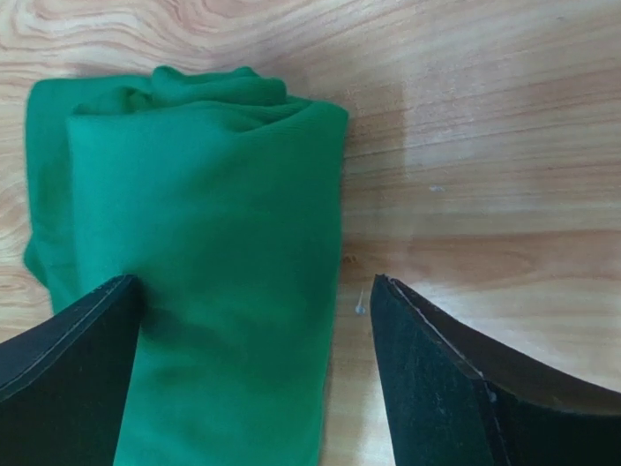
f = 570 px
- the point at (150, 378) depth value: 5.8 inches
- the point at (108, 176) farther than the point at (66, 442) by: 2.1 inches
- the point at (572, 336) to the point at (148, 282) straight line: 4.3 inches
- the point at (378, 71)–the point at (66, 442) distance: 4.7 inches
- the point at (572, 336) range from camera: 5.9 inches
- distance from camera to the point at (148, 282): 5.7 inches
- the point at (378, 71) camera range: 6.2 inches
- camera range to the point at (304, 171): 5.9 inches
